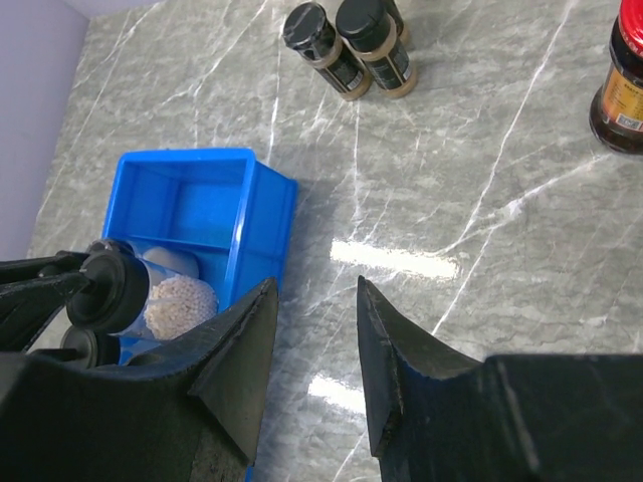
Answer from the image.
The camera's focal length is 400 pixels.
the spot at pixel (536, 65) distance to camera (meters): 0.339
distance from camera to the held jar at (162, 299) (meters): 0.316
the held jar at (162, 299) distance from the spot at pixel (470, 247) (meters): 0.260
